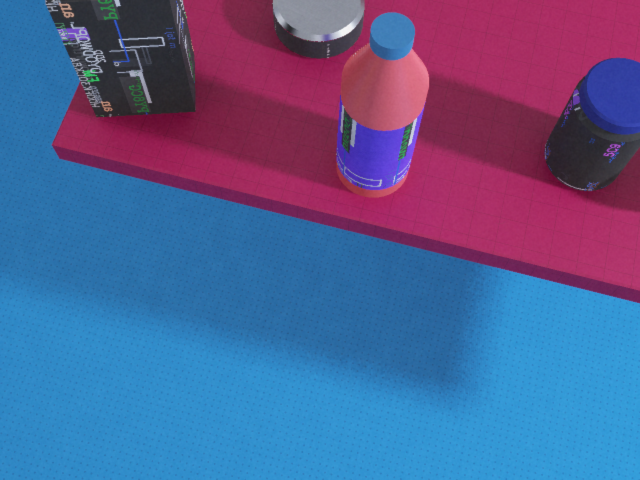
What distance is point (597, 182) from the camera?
70.6 centimetres

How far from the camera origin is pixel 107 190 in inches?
56.96

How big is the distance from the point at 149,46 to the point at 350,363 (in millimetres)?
783

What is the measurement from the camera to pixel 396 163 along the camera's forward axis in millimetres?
671

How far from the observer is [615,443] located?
1289 millimetres

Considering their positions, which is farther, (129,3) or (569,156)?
(569,156)

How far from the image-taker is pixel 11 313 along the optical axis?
1358 millimetres

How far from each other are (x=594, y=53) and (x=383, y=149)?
0.902 ft

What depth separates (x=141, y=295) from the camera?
4.504 ft

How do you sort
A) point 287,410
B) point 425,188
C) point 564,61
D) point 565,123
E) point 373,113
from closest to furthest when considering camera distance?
point 373,113 < point 565,123 < point 425,188 < point 564,61 < point 287,410

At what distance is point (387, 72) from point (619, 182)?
27.6 centimetres

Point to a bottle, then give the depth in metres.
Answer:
[380, 109], 0.595 metres

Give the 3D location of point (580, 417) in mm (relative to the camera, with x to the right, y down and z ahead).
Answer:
(411, 280, 1304)

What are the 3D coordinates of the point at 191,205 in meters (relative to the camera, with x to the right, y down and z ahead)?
(-0.223, -0.060, 1.438)

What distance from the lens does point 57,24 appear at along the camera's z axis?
62.5 cm

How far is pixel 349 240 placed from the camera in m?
1.42

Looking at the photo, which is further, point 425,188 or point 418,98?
point 425,188

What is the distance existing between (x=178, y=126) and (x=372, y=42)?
251 millimetres
